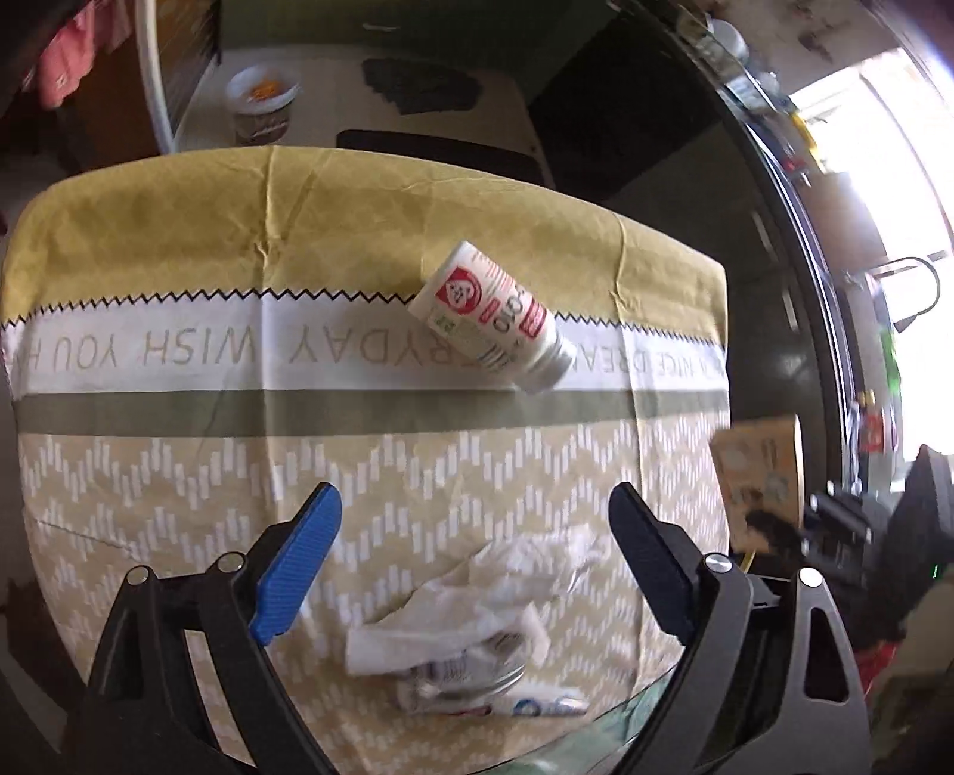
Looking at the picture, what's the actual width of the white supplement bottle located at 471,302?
The white supplement bottle located at 471,302: about 4.3 cm.

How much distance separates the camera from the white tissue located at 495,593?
About 15.8 cm.

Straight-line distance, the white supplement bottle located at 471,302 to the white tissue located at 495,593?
Straight line: 13.7 cm.

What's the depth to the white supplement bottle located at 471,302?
I'd say 15.8 cm.

